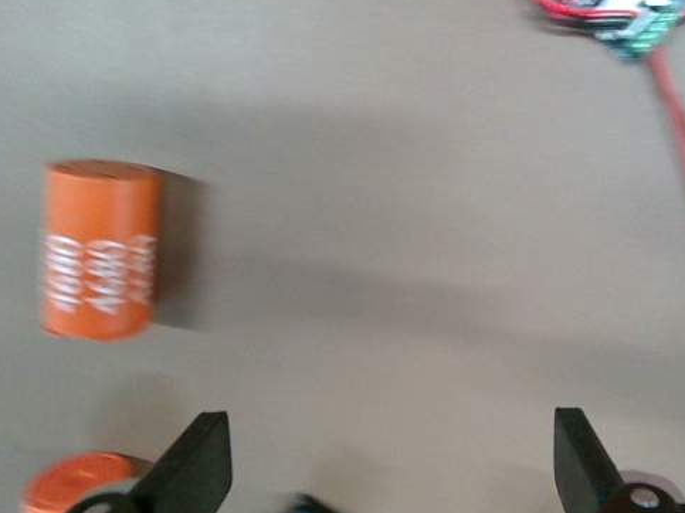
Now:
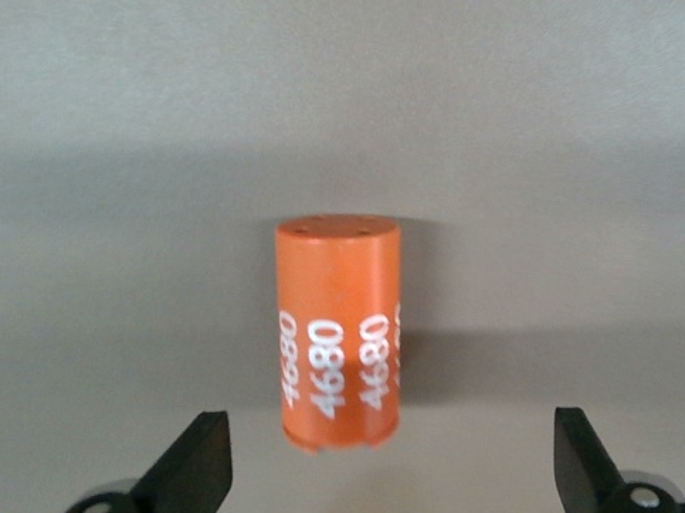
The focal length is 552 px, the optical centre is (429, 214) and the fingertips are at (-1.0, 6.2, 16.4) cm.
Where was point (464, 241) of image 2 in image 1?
[217, 197]
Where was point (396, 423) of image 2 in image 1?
[139, 328]
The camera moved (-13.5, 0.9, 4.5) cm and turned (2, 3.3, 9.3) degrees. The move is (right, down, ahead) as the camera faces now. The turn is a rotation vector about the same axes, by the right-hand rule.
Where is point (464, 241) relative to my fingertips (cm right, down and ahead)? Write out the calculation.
Same point in image 1: (217, 197)
Lens distortion: small
Corrected for the turn = (217, 197) rotated by (-2, -3.3, -9.3) degrees = (181, 254)
Shift in x = 181 − 464 = -283 px
Pixels from centre = 181 − 429 = -248 px
Depth = (focal length × move right − pixels from centre × move ahead) ÷ shift = (552 × (-13.5) − (-248) × 4.5) ÷ (-283) = (-7452 − (-1116)) ÷ (-283) = -6336 ÷ (-283) = 22.4 cm
Right of the camera = (x − centre x) × depth ÷ focal length = (464 − 429) × 22.4 ÷ 552 = 1.4 cm
Down from the camera = (y − centre y) × depth ÷ focal length = (241 − 214) × 22.4 ÷ 552 = 1.1 cm
From the fingertips = (right, down, depth) − fingertips = (1.4, 1.1, 22.4) − (-1.0, 6.2, 16.4) = (2.4, -5.1, 6.0) cm
Between the fingers? no
